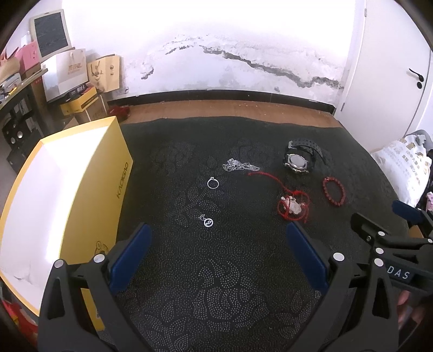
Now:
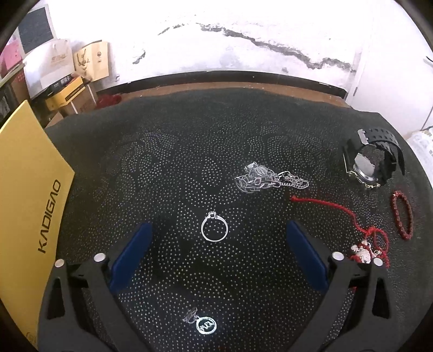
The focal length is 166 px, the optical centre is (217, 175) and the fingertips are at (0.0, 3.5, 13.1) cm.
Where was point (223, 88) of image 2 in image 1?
[220, 119]
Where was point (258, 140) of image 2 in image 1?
[236, 148]
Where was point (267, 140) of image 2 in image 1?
[240, 148]
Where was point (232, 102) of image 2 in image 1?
[224, 126]
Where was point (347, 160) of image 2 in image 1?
[286, 157]
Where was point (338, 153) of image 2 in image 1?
[282, 154]
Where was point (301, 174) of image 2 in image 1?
[256, 164]
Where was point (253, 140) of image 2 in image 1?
[233, 148]
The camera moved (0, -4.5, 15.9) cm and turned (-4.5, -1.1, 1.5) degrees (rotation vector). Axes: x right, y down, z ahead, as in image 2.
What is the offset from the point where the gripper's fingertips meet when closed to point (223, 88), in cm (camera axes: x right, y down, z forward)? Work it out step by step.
Match in image 1: (220, 119)
Lens distortion: too large to triangulate
Depth by eye ≈ 23.8 cm
Right of the camera ≈ 1.0 cm
Down from the camera ≈ -13.6 cm
From the fingertips = (right, down, depth) - fingertips = (1.0, -13.6, 23.8) - (0.0, 3.5, 13.1) = (1.0, -17.1, 10.7) cm
Between the fingers? no
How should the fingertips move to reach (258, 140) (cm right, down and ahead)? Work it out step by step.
Match in image 1: (236, 148)
Lens distortion: too large to triangulate
Depth by eye ≈ 16.5 cm
Right of the camera ≈ 4.3 cm
Down from the camera ≈ -3.6 cm
From the fingertips = (right, down, depth) - fingertips = (4.3, -3.6, 16.5) - (0.0, 3.5, 13.1) = (4.3, -7.1, 3.4) cm
Between the fingers? no
